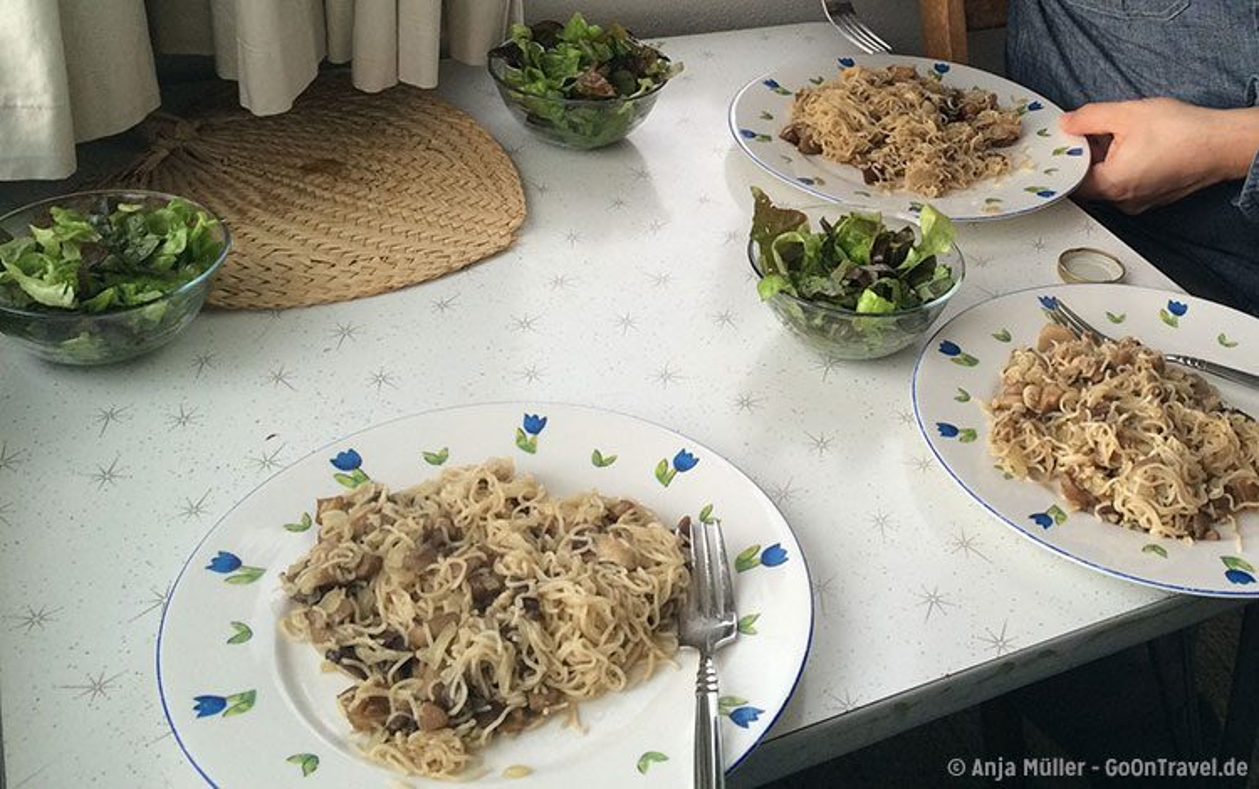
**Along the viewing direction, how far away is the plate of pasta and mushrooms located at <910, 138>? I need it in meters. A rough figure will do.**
1.14

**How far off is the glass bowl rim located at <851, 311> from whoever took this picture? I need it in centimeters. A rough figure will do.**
95

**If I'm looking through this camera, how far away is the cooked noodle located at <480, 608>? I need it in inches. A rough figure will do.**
32

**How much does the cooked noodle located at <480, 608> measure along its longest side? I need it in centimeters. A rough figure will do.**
20

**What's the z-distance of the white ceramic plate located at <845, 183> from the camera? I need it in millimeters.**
1126

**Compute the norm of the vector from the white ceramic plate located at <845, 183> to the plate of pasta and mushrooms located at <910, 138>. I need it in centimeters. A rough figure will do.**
6

